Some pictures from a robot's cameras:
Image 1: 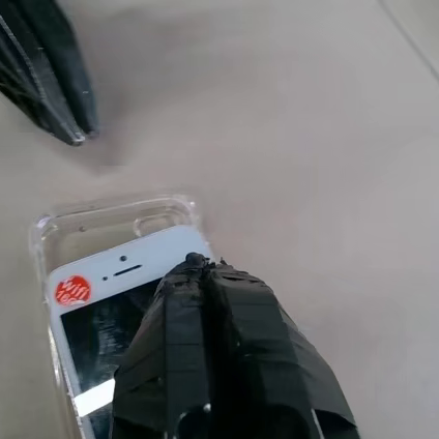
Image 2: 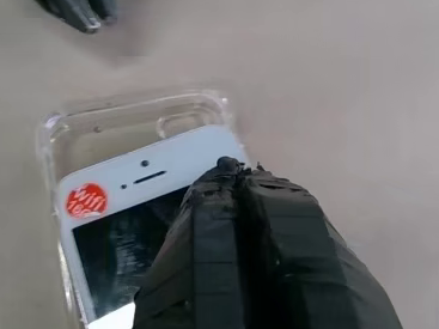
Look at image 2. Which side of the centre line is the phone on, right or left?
left
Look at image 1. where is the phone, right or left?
left
